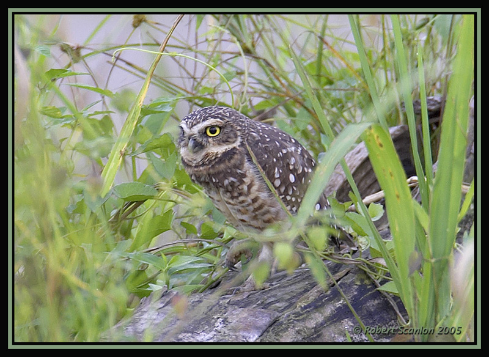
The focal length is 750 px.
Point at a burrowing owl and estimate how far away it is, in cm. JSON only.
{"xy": [238, 170], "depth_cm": 71.8}
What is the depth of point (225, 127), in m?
0.73
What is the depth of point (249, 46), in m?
0.87
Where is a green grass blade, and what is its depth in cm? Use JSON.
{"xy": [450, 166], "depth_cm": 52.2}
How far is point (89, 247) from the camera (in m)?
0.59
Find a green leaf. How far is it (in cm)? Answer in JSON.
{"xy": [395, 205], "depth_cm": 52.0}
